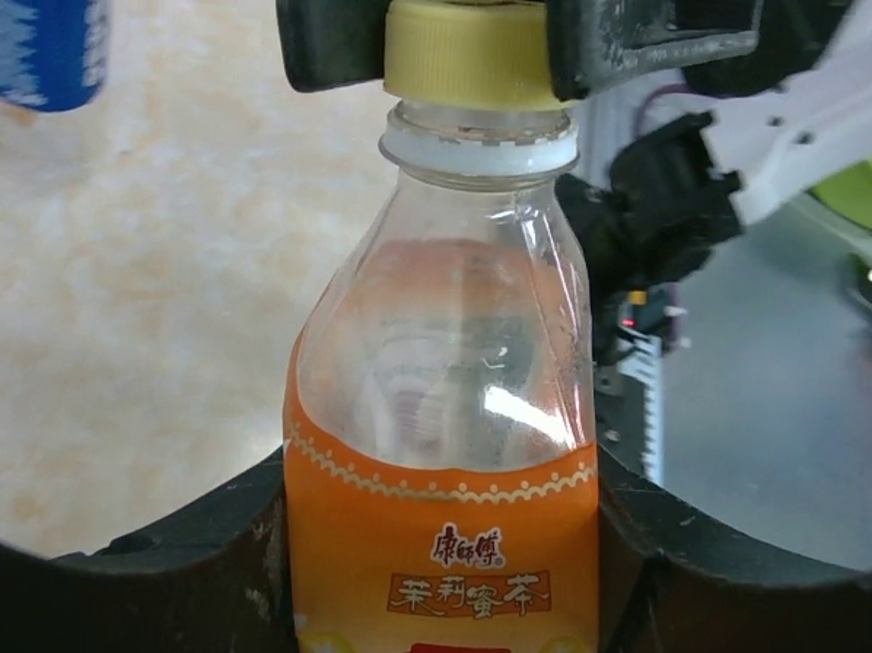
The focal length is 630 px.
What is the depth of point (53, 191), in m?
0.341
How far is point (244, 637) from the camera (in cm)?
7.1
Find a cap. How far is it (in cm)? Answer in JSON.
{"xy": [464, 44], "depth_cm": 7.7}
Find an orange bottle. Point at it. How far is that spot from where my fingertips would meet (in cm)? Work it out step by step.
Where the fingertips would meet: pixel (446, 432), depth: about 14.9 cm
Orange bottle: pixel (442, 477), depth: about 8.8 cm
Forward = object depth - fingertip depth = 8.8 - 14.9 = -6.1 cm
Right of the fingertips: about -0.1 cm
Down from the fingertips: about -0.2 cm
Total distance = sqrt(forward^2 + right^2 + down^2) = sqrt((-6.1)^2 + (-0.1)^2 + (-0.2)^2) = 6.1 cm
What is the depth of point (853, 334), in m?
0.694
